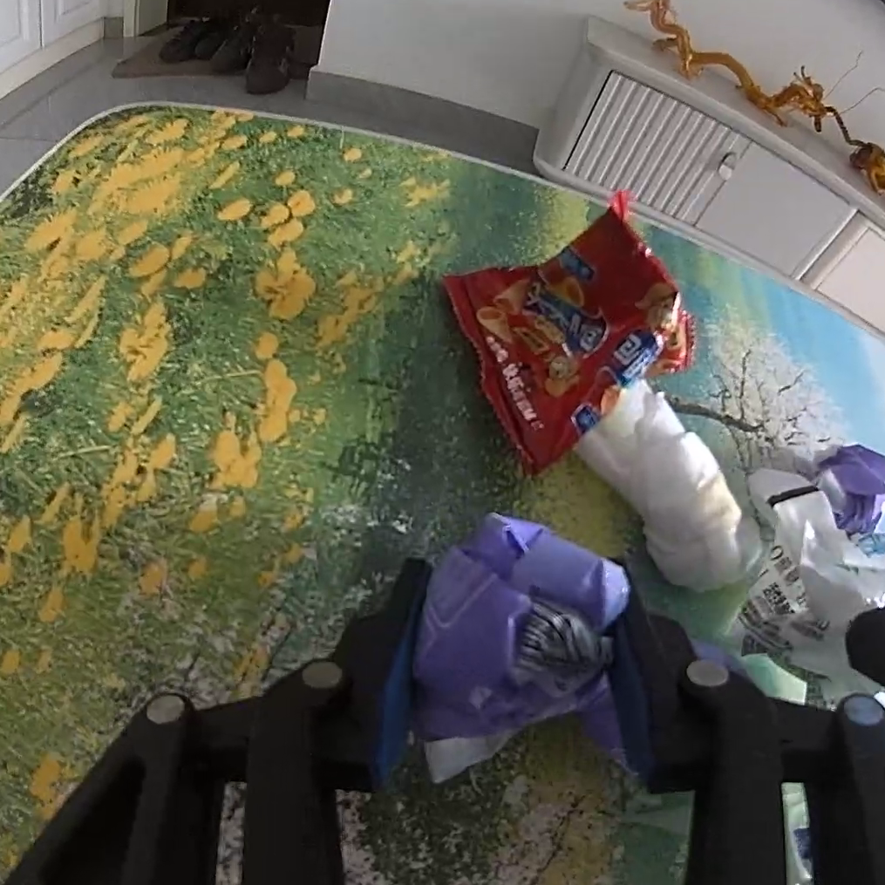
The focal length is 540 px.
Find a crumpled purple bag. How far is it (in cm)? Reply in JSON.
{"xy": [514, 630], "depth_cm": 8.8}
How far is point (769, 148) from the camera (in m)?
0.819
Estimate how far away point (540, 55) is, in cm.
97.9
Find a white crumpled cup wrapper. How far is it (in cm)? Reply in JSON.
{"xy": [670, 491], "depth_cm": 14.6}
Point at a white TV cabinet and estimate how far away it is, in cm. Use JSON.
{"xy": [784, 195], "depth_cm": 89.5}
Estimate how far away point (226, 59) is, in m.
1.055
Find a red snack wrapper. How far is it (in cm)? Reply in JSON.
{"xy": [565, 335], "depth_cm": 16.4}
